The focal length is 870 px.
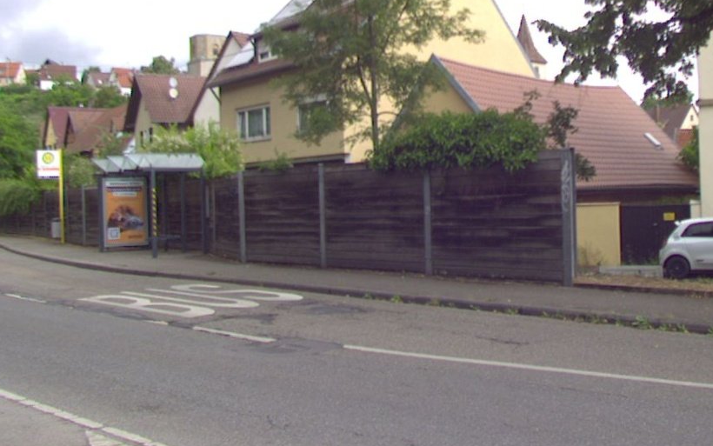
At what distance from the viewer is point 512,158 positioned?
44.3ft

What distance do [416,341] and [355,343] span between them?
69 cm

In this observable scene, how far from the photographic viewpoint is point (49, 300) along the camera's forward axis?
52.9ft

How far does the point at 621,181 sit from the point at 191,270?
16679mm

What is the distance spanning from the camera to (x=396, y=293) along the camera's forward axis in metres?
13.3

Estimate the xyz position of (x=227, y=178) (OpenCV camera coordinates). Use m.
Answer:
(-3.05, -1.03, 20.89)

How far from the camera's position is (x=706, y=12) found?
14304 mm

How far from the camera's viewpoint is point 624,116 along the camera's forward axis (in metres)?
36.4

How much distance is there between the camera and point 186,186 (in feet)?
84.0

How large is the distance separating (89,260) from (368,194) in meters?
11.2

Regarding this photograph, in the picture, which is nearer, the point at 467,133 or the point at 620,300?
the point at 620,300

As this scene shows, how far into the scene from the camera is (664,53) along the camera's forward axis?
1596 cm

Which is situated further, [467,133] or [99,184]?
[99,184]

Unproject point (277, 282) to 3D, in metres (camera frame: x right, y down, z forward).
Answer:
(-1.39, 1.03, 15.85)

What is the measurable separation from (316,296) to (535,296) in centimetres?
387

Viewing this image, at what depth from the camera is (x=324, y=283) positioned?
1525 centimetres

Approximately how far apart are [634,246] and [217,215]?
1224cm

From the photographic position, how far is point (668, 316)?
993cm

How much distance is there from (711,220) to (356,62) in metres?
10.6

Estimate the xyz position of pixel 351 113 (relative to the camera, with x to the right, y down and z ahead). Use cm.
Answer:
(-8, -232, 1880)

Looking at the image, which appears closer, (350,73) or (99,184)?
(350,73)

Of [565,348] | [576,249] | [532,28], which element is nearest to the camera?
[565,348]

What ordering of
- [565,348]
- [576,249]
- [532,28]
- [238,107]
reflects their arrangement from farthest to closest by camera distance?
[238,107]
[532,28]
[576,249]
[565,348]
